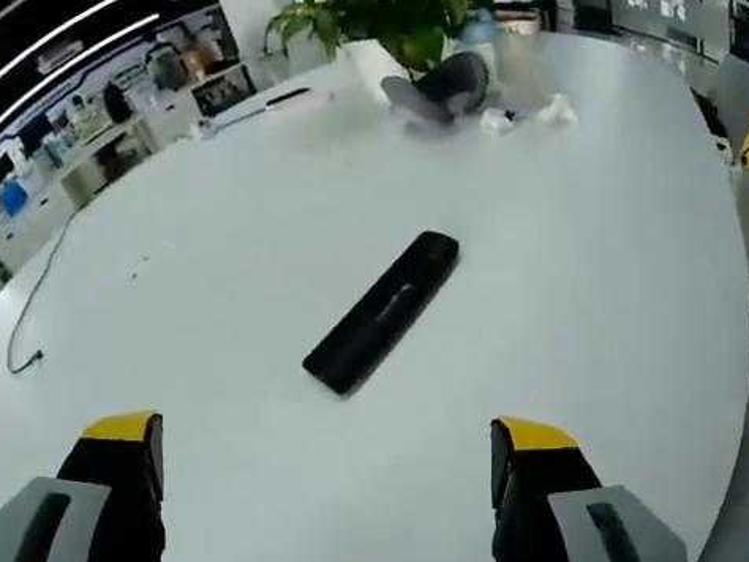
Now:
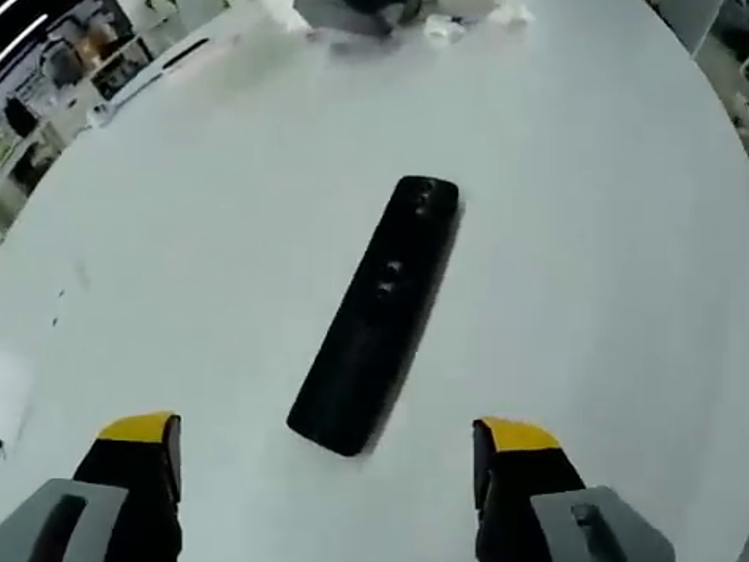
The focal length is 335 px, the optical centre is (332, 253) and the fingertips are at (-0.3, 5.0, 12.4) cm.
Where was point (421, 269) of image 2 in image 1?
[416, 293]
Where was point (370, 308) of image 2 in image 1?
[380, 307]
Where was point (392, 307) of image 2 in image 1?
[393, 309]
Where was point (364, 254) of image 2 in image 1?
[385, 275]
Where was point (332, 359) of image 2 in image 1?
[345, 333]
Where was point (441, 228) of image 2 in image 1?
[441, 268]
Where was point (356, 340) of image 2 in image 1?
[364, 324]
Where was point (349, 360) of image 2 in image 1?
[356, 335]
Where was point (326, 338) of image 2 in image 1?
[344, 319]
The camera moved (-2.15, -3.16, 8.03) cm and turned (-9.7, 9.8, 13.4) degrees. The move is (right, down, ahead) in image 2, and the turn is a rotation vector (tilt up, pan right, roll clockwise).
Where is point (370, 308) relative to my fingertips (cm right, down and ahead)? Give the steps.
Match in image 1: (380, 307)
Lens distortion: small
Without the rotation = (380, 307) rotated by (9.7, -9.8, -13.4) degrees = (327, 244)
Disparity in y = 244 - 308 = -64 px
Pixels from centre = 244 - 253 = -9 px
Depth = (focal length * move down - pixels from centre * move ahead) / disparity = (335 * (-3.16) - (-9) * 8.03) / (-64) = (-1058.6 - (-72.27)) / (-64) = -986.33 / (-64) = 15.4 cm
Right of the camera = (x - centre x) * depth / focal length = (370 - 332) * 15.4 / 335 = 1.7 cm
Down from the camera = (y - centre y) * depth / focal length = (308 - 253) * 15.4 / 335 = 2.5 cm
Offset = (right, down, depth) - fingertips = (1.7, 2.5, 15.4) - (-0.3, 5.0, 12.4) = (2.0, -2.5, 3.0) cm
Between the fingers? no
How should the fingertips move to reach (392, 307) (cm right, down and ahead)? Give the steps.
Match in image 1: (393, 309)
Lens distortion: small
Without the rotation = (393, 309) rotated by (9.7, -9.8, -13.4) degrees = (339, 243)
Disparity in y = 243 - 307 = -64 px
Pixels from centre = 243 - 253 = -10 px
Depth = (focal length * move down - pixels from centre * move ahead) / disparity = (335 * (-3.16) - (-10) * 8.03) / (-64) = (-1058.6 - (-80.3)) / (-64) = -978.3 / (-64) = 15.3 cm
Right of the camera = (x - centre x) * depth / focal length = (392 - 332) * 15.3 / 335 = 2.7 cm
Down from the camera = (y - centre y) * depth / focal length = (307 - 253) * 15.3 / 335 = 2.5 cm
Offset = (right, down, depth) - fingertips = (2.7, 2.5, 15.3) - (-0.3, 5.0, 12.4) = (3.0, -2.5, 2.9) cm
Between the fingers? no
